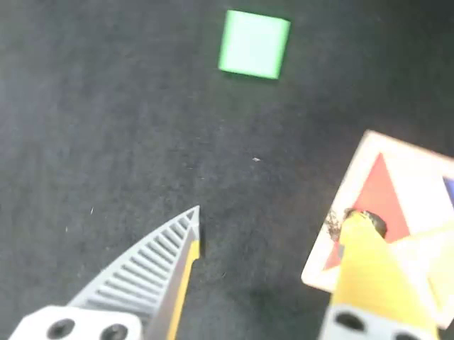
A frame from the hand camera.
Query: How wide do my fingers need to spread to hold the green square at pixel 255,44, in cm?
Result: 3.9
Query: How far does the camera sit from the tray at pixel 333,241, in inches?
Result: 9.2
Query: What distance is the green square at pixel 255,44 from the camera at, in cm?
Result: 19.4
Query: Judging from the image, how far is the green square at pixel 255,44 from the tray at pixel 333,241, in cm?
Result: 14.7
